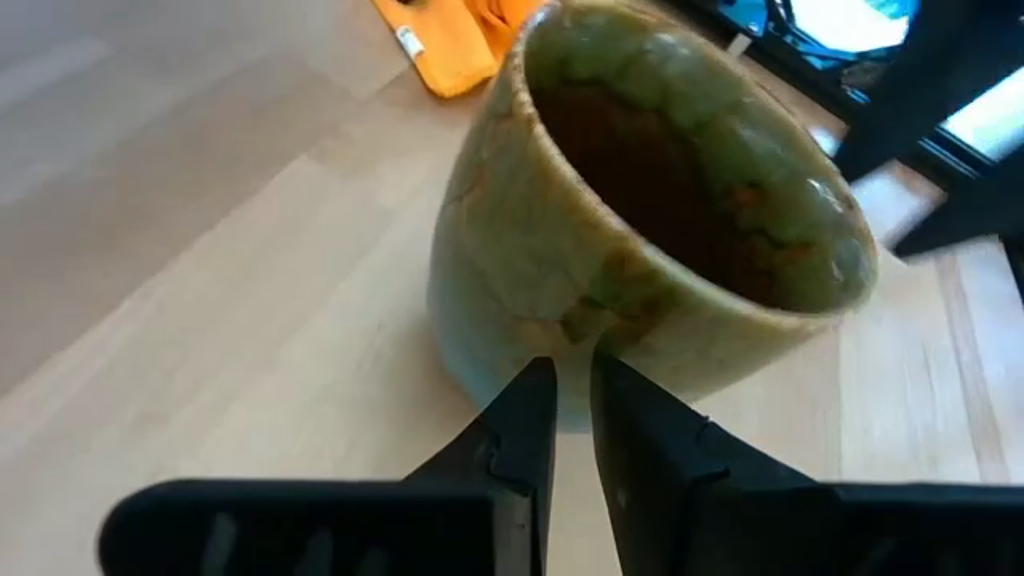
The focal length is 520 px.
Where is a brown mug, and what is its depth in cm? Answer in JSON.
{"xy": [642, 149], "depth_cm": 16.3}
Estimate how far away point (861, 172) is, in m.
0.167
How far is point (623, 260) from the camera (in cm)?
9.0
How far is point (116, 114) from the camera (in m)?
0.191
